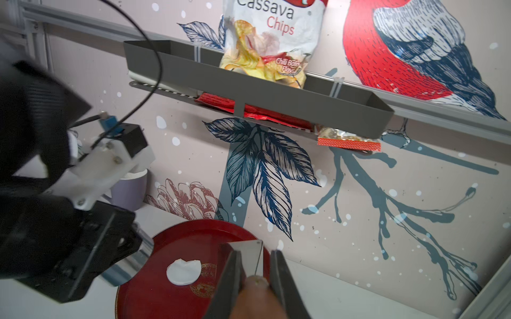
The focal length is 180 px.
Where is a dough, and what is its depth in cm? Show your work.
Position in the image: (183, 271)
Edge pixels: (166, 271), (200, 273)
Size in the image = √((200 − 166)² + (273 − 271)²) = 34 px
Physical size ≈ 6.8 cm
Distance = focal length × physical size ÷ size in the image = 180 × 6.8 ÷ 34 = 36.0 cm
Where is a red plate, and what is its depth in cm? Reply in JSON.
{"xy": [149, 297], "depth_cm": 32.2}
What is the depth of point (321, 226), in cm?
47.3
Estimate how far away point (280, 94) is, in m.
0.236
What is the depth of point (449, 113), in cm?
30.1
